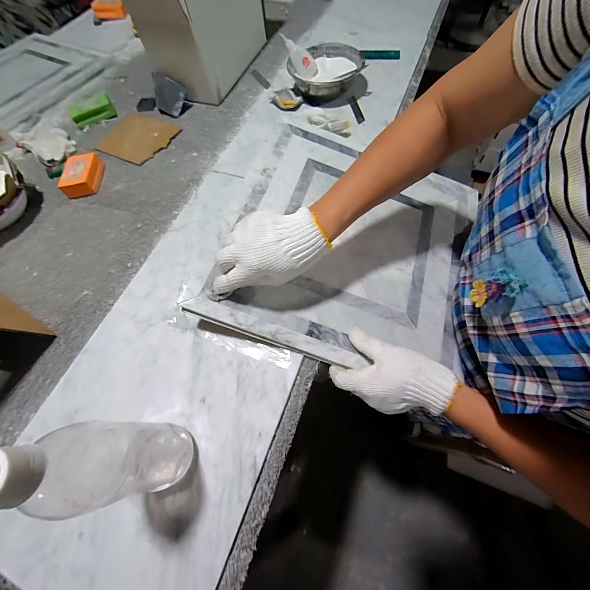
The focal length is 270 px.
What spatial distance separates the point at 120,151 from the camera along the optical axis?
62.4 centimetres

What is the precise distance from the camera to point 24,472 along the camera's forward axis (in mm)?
154

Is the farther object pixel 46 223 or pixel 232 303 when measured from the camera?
pixel 46 223

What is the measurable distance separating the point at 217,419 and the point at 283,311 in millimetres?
158

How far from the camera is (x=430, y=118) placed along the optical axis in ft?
0.999

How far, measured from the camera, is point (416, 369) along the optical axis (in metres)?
0.310

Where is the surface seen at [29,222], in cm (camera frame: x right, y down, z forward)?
(-52.7, -14.5, 54.5)

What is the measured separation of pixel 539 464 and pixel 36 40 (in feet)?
5.348

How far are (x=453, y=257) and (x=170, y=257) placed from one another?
1.548 feet

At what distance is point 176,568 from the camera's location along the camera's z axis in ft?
0.923

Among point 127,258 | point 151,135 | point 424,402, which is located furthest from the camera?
point 151,135

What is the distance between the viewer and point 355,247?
0.429 meters

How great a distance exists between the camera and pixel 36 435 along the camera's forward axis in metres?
0.351

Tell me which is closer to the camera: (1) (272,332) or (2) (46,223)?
(1) (272,332)

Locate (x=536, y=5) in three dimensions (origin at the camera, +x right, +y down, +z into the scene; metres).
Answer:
(0.177, -0.212, 0.202)

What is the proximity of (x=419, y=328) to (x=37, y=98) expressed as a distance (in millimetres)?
1117

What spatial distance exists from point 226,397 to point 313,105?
0.637 m

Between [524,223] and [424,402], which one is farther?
[424,402]

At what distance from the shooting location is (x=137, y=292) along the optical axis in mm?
434

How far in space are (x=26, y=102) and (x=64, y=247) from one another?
0.577 m

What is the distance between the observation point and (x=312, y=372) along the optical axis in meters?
0.366

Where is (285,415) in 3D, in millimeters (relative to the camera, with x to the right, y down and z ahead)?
(-12, 151, 344)

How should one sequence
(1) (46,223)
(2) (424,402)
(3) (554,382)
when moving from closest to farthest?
(3) (554,382), (2) (424,402), (1) (46,223)
